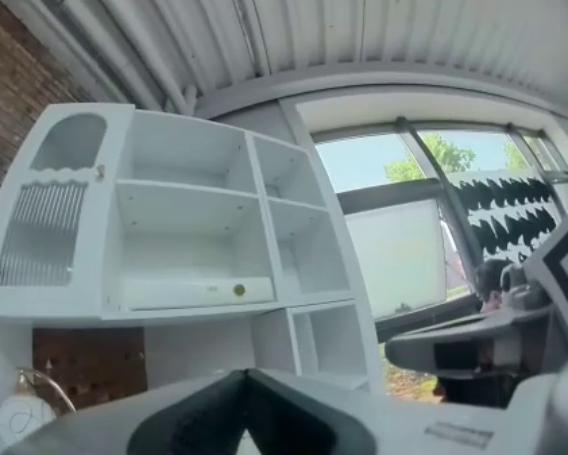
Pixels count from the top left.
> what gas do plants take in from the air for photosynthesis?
carbon dioxide
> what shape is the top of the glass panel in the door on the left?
a rounded arch
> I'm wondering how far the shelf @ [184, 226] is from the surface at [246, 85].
4.3ft
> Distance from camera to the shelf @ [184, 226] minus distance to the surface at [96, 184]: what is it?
0.9ft
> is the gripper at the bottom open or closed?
it looks closed, with the two dark fingers touching at the tips.
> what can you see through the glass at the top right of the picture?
it's a green leafy tree under a blue sky.
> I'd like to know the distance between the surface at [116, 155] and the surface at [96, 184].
0.3ft
